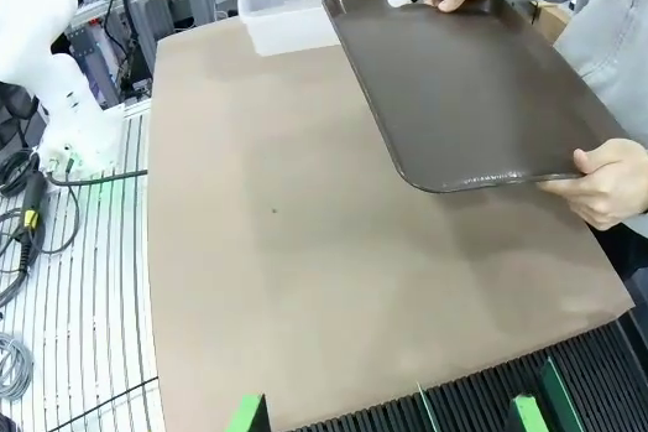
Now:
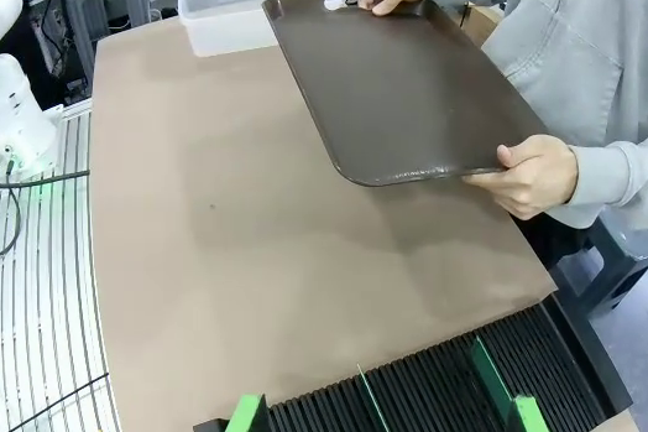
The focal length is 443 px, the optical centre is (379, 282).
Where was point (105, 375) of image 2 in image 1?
[157, 377]
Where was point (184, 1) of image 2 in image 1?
[245, 0]
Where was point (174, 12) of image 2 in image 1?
[236, 12]
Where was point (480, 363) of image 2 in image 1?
[549, 384]
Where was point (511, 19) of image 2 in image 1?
[583, 15]
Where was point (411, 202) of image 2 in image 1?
[482, 208]
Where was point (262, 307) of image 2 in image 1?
[322, 316]
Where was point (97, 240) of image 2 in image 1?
[153, 241]
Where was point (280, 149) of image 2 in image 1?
[345, 150]
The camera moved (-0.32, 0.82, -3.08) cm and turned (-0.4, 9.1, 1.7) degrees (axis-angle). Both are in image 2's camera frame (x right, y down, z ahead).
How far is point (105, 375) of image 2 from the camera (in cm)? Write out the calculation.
Same point in image 1: (157, 377)
Lens distortion: too large to triangulate
Depth by eye ≈ 56.3 cm
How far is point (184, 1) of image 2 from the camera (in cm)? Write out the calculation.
Same point in image 1: (245, 0)
Lens distortion: too large to triangulate
Depth by eye ≈ 70.7 cm
